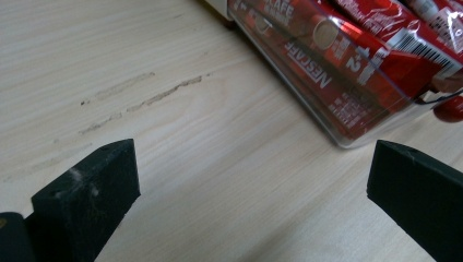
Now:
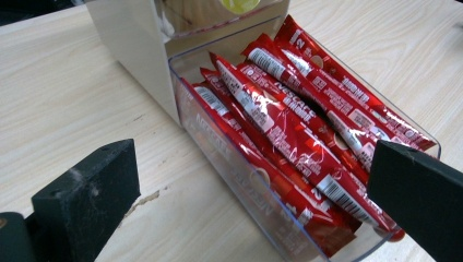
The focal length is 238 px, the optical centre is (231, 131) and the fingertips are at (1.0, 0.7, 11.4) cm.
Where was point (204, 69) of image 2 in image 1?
out of view
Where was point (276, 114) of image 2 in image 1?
out of view
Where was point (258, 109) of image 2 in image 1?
out of view
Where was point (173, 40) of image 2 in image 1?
out of view
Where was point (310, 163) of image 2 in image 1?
[381, 19]
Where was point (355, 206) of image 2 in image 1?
[434, 53]
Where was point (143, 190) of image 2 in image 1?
[184, 75]
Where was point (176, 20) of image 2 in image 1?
out of view
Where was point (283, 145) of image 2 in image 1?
[350, 4]
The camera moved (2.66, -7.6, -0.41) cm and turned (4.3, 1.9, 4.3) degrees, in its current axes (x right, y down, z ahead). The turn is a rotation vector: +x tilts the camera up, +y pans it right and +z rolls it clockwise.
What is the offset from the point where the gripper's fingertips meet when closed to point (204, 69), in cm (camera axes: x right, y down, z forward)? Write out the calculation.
Match in image 1: out of view, so can't triangulate
Depth by eye ~ 18.9 cm
Right of the camera = (x - centre x) * depth / focal length = (204 - 231) * 18.9 / 238 = -2.1 cm
Down from the camera = (y - centre y) * depth / focal length = (69 - 131) * 18.9 / 238 = -4.9 cm
Offset = (right, down, depth) - fingertips = (-2.1, -4.9, 18.9) - (1.0, 0.7, 11.4) = (-3.1, -5.6, 7.5) cm
If I closed now, would that point be between the fingertips? no
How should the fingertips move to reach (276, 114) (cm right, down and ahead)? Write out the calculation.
Match in image 1: out of view, so can't triangulate
Depth by eye ~ 14.9 cm
Right of the camera = (x - centre x) * depth / focal length = (276 - 231) * 14.9 / 238 = 2.8 cm
Down from the camera = (y - centre y) * depth / focal length = (114 - 131) * 14.9 / 238 = -1.1 cm
Offset = (right, down, depth) - fingertips = (2.8, -1.1, 14.9) - (1.0, 0.7, 11.4) = (1.8, -1.8, 3.5) cm
If I closed now, would that point be between the fingertips? no
